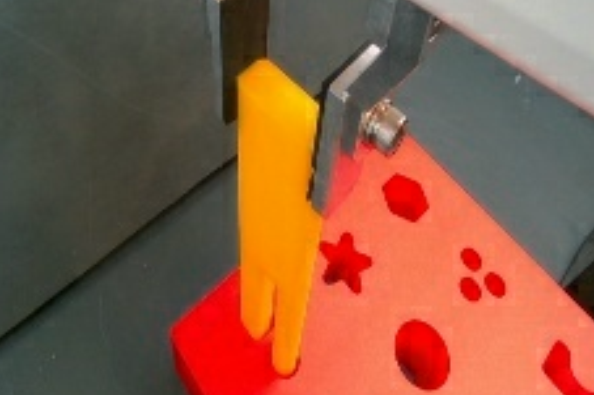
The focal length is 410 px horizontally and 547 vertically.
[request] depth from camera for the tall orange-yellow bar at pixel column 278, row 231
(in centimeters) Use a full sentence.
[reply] In camera coordinates, the tall orange-yellow bar at pixel column 278, row 231 has a depth of 17.9 cm.
